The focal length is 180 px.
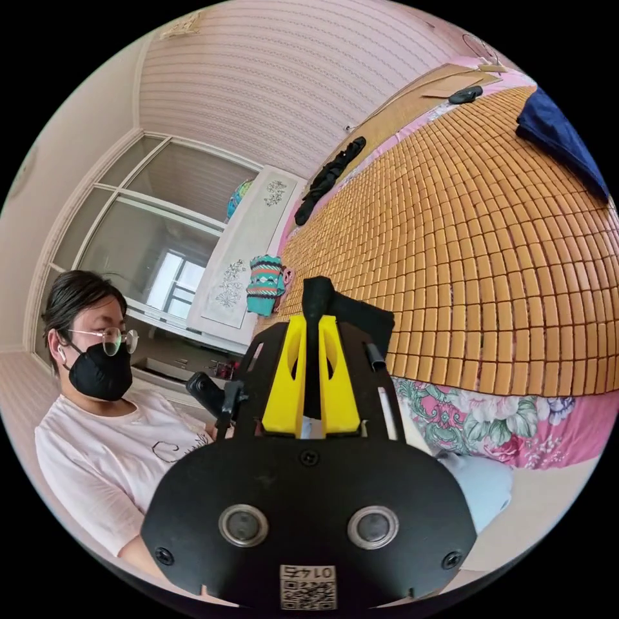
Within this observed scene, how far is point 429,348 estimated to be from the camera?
0.27 m

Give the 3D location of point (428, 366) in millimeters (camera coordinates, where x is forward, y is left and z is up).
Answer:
(260, -194, -84)

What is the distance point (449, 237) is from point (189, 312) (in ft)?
5.58

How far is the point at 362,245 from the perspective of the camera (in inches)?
21.60

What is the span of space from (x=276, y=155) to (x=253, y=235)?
110.2 cm

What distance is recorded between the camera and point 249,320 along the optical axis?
1537 millimetres

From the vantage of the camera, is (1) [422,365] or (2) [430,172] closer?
(1) [422,365]

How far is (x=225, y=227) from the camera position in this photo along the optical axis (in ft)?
4.84

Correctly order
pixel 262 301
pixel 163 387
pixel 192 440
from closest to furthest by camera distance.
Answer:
pixel 192 440 < pixel 262 301 < pixel 163 387

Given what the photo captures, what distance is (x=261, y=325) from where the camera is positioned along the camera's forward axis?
4.388 feet

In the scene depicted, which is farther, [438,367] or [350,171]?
[350,171]

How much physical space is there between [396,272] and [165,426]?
65.9cm

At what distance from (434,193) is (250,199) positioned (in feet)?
5.92

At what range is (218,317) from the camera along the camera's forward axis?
4.711ft

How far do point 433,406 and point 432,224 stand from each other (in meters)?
0.37

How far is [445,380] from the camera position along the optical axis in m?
0.23

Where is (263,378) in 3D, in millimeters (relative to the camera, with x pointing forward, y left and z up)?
(75, 22, -27)

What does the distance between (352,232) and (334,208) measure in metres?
0.34

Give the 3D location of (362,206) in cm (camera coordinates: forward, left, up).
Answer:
(60.9, -19.0, 42.1)

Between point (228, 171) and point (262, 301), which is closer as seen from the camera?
point (262, 301)

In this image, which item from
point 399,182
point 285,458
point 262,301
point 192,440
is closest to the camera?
point 285,458

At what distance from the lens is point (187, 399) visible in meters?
2.25

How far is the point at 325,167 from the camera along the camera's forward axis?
1.02m
